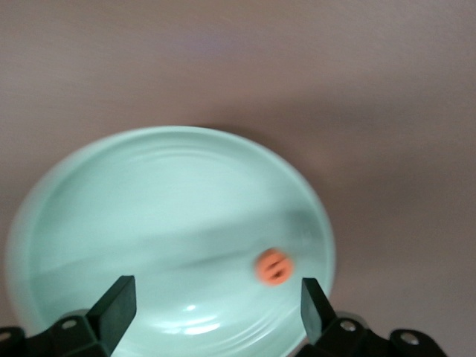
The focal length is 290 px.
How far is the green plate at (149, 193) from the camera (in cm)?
19.5
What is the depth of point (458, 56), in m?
0.186
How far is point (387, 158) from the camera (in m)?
0.202
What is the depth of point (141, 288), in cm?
20.9
